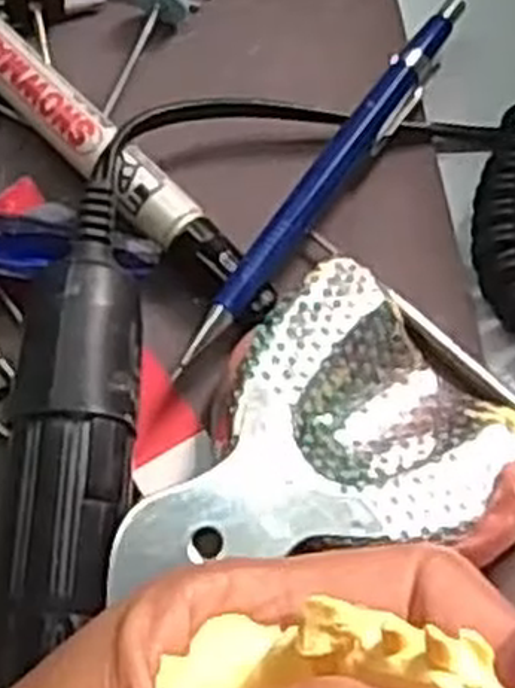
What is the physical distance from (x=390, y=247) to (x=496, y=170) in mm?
35

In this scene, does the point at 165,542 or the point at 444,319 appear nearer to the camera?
the point at 165,542

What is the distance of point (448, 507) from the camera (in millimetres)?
232

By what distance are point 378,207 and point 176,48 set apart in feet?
0.257

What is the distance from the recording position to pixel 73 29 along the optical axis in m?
0.309

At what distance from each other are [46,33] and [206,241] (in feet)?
0.292

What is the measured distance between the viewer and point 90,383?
234mm

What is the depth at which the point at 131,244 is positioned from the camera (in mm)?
263

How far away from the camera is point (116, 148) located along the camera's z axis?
268mm

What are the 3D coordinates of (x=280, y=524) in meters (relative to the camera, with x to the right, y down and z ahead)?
(0.004, 0.035, 0.225)

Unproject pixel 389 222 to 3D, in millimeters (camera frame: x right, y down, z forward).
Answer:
(34, -32, 283)

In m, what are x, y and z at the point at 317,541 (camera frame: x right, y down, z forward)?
(0.012, 0.038, 0.225)

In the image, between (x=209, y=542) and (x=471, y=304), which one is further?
(x=471, y=304)

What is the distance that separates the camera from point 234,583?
0.609 feet

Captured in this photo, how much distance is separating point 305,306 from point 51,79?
94 mm

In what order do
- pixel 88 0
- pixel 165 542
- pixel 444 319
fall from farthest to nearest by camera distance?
pixel 88 0
pixel 444 319
pixel 165 542

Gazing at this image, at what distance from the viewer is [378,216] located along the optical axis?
0.931 ft

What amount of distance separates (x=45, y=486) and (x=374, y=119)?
12.8 centimetres

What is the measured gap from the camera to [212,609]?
0.598 ft

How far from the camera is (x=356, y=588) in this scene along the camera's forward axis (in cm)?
18.9

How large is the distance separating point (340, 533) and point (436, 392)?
0.046 metres

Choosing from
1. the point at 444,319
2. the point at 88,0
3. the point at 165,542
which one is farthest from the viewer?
the point at 88,0
